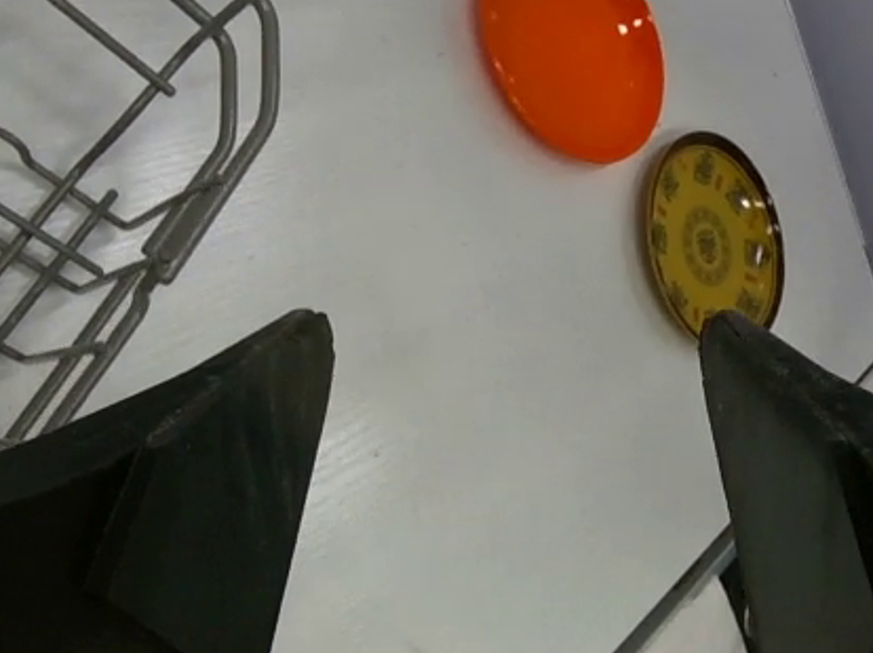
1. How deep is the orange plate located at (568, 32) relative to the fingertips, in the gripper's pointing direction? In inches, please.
12.8 in more.
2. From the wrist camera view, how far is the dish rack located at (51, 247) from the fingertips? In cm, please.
Around 21.3 cm, I'd say.
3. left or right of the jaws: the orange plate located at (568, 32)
I'm going with right.
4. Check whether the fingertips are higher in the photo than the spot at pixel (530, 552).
Yes.
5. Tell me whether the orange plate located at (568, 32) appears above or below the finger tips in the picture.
In the picture, the orange plate located at (568, 32) is above the finger tips.
